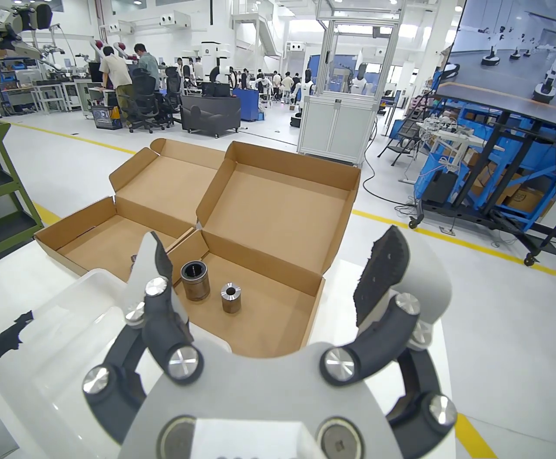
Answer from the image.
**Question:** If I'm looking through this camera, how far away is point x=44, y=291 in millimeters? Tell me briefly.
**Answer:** 408 mm, roughly.

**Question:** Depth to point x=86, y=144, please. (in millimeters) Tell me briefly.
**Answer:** Close to 2642 mm.

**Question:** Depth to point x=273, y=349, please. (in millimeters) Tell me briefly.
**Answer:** 357 mm.

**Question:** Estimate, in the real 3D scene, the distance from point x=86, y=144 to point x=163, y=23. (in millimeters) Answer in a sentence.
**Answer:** My estimate is 4619 mm.

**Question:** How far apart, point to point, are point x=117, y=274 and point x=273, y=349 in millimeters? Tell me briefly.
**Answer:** Roughly 379 mm.

